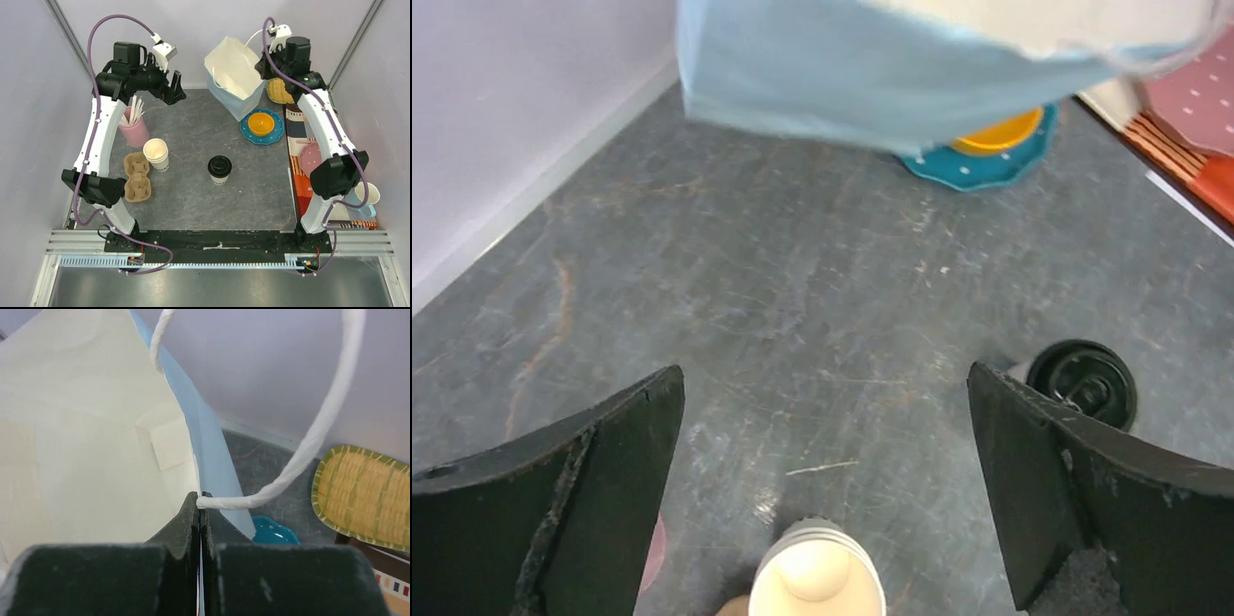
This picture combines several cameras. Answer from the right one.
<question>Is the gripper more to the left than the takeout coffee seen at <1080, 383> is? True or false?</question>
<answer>true</answer>
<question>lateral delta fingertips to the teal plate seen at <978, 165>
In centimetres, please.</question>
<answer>Something like 15.9 centimetres to the right.</answer>
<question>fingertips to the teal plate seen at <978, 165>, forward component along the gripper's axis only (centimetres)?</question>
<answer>37.8 centimetres from the fingertips.</answer>
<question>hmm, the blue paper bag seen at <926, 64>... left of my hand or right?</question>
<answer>Confirmed: right.</answer>
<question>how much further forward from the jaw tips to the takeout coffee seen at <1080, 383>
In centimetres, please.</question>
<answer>The takeout coffee seen at <1080, 383>: 11.9 centimetres.</answer>
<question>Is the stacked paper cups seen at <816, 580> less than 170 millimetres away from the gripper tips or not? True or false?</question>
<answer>false</answer>
